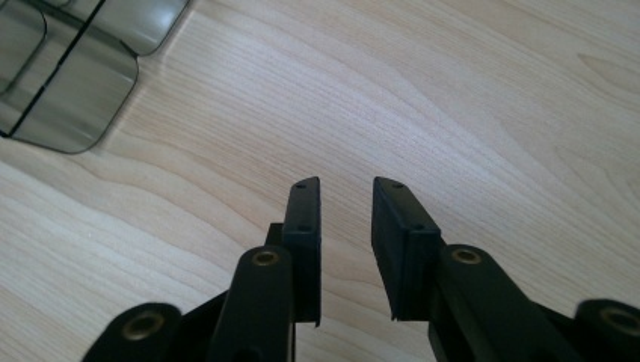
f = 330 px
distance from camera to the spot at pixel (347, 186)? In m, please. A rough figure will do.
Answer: 0.17 meters
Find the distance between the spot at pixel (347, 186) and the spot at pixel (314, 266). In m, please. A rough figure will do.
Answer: 0.10 meters
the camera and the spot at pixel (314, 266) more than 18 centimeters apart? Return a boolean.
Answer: False
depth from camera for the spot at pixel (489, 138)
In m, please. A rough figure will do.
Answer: 0.17 meters
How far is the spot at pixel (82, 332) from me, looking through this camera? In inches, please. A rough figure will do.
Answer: 6 inches
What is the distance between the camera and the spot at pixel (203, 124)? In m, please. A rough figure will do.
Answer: 0.18 meters
